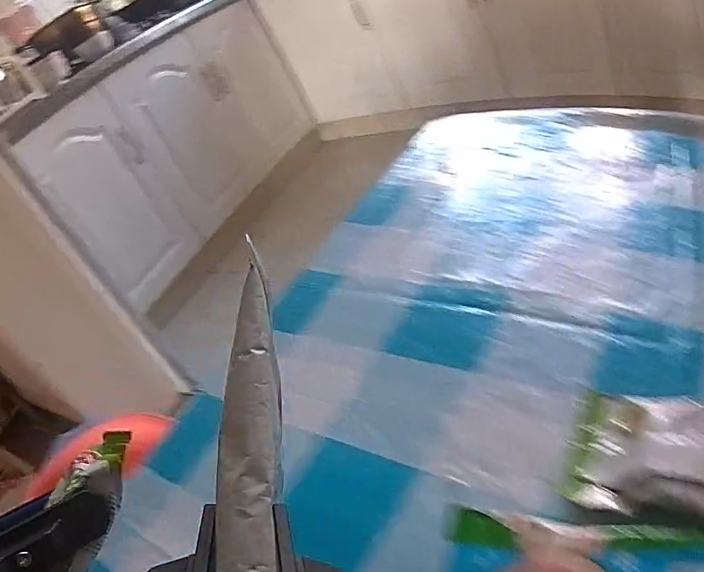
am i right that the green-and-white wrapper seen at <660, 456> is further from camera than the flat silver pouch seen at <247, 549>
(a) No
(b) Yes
b
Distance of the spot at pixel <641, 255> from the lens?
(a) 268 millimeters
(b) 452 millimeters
a
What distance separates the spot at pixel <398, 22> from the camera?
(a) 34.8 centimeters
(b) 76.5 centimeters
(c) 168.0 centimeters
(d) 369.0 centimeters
c
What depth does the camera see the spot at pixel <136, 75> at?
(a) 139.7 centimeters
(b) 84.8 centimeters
a
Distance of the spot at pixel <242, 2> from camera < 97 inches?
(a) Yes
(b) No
a
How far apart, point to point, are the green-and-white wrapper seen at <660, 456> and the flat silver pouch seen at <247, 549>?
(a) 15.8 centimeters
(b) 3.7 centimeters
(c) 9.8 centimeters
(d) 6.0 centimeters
a
